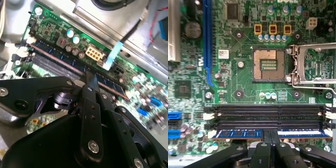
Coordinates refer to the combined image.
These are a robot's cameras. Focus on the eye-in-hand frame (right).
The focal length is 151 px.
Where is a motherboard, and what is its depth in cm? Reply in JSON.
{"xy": [248, 89], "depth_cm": 19.5}
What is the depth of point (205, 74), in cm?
19.2
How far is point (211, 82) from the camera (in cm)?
19.3
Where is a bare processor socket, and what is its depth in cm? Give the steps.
Position in the image: (269, 64)
Edges: (268, 49), (268, 81)
Size in pixels = 81 - 49 = 32 px
Real size: about 4.1 cm
Depth = focal length * real size / size in pixels = 151 * 4.1 / 32 = 19.3 cm
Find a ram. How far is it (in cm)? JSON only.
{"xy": [240, 133], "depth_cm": 17.9}
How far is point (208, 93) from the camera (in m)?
0.192
